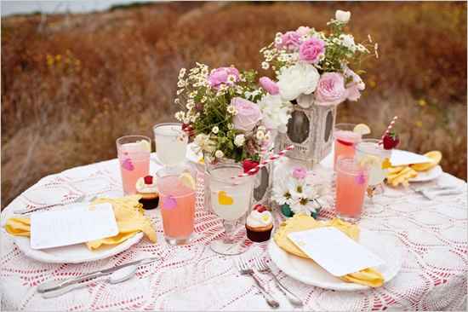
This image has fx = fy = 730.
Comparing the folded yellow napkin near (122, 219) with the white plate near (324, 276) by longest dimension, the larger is the folded yellow napkin.
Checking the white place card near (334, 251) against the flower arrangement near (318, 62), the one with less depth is the white place card.
